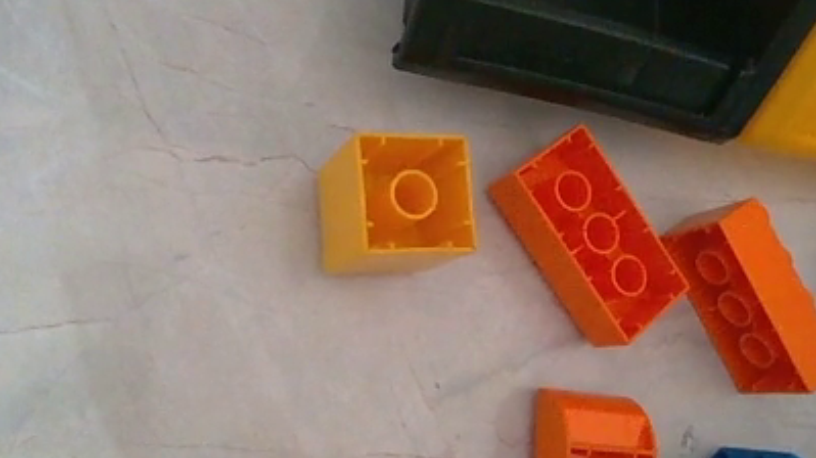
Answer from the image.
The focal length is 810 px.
Suppose the fingers open to 0.7 inches. Is the orange brick located at (759, 315) too wide to slip between them? (yes/no)
=> yes
Keeping the camera still, which direction would the orange brick located at (759, 315) have to move to be centred left-to-right in the image? Answer left or right.
=> left
